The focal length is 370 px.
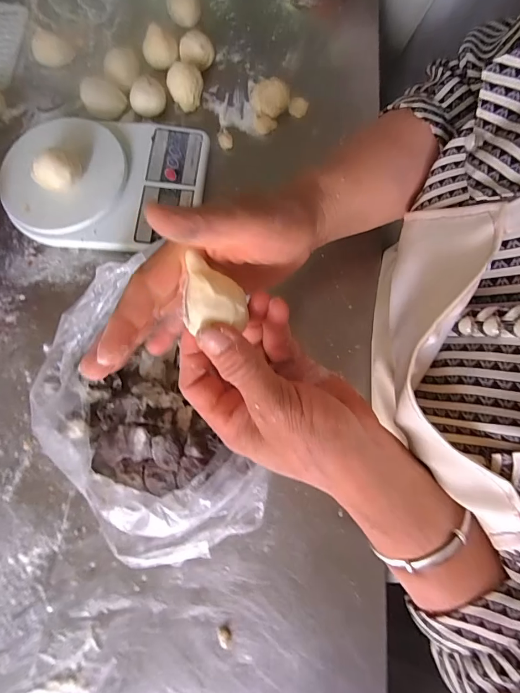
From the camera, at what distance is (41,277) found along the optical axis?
0.41 meters

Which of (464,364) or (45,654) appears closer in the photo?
(464,364)

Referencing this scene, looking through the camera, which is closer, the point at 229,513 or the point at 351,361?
the point at 229,513

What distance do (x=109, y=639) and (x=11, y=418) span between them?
0.21 meters

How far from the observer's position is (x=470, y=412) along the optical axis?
0.20 meters

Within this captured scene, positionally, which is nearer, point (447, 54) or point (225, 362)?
point (225, 362)

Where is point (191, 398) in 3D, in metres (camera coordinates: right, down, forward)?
(-0.045, 0.031, 0.257)

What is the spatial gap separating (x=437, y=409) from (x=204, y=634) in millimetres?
287

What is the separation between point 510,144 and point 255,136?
0.31 m

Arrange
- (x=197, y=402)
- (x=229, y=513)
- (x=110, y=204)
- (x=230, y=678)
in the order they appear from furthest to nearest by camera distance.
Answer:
(x=110, y=204) > (x=230, y=678) > (x=229, y=513) > (x=197, y=402)

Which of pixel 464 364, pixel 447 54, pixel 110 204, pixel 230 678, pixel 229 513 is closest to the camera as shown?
pixel 464 364

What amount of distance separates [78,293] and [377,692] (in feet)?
1.47

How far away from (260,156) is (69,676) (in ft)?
1.73

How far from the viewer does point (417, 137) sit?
0.862 feet

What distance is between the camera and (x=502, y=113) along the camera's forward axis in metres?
0.20

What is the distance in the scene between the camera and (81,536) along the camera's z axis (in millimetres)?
371

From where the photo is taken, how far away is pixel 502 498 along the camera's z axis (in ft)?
0.64

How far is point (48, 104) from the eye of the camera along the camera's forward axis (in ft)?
1.46

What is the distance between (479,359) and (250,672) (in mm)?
323

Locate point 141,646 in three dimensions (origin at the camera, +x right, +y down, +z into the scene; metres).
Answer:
(-0.098, 0.247, 0.356)

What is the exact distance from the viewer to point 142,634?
1.173 feet

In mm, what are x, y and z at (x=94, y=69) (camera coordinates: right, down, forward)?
(-214, -363, 449)

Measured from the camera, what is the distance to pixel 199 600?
1.186ft
